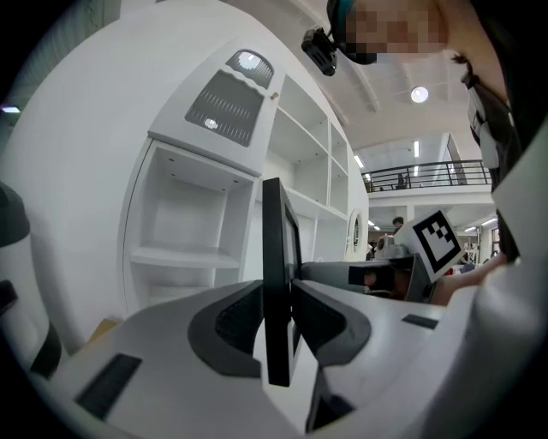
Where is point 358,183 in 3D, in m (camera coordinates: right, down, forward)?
(1.321, -0.575, 1.869)

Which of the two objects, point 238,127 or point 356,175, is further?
point 356,175

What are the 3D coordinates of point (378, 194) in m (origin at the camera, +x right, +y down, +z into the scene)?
(3.229, -0.775, 3.499)

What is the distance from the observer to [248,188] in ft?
1.22

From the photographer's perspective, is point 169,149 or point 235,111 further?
point 235,111

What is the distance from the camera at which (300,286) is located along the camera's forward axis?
8.6 cm

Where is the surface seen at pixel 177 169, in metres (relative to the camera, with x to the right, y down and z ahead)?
(-0.290, -0.143, 0.310)

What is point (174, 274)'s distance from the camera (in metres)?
0.40

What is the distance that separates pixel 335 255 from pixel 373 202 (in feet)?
13.15

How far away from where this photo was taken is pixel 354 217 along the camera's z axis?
1.50 metres

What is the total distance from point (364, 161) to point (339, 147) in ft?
16.35

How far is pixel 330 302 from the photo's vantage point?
0.203 feet

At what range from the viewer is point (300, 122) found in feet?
2.53

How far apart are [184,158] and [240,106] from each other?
0.22 m

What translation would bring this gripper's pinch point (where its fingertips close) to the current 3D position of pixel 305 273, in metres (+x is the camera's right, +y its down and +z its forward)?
(0.026, 0.013, 0.037)

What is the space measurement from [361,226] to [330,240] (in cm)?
125.1

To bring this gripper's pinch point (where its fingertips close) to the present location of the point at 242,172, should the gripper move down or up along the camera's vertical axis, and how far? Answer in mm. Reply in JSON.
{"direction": "up", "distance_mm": 176}

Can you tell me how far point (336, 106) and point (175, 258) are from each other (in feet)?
17.20

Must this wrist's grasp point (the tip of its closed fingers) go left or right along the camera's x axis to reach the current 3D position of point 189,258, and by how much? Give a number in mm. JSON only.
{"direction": "left", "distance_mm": 211}

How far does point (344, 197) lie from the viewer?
32.14 inches

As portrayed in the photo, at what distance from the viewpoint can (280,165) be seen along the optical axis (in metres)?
0.73

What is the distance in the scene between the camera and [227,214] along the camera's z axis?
480 mm

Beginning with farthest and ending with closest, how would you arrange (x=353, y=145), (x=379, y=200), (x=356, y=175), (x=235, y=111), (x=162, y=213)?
(x=353, y=145) → (x=379, y=200) → (x=356, y=175) → (x=162, y=213) → (x=235, y=111)

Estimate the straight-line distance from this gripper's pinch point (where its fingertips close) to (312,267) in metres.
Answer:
0.05

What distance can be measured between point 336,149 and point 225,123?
0.94m

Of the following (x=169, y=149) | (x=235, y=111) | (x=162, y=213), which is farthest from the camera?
(x=162, y=213)
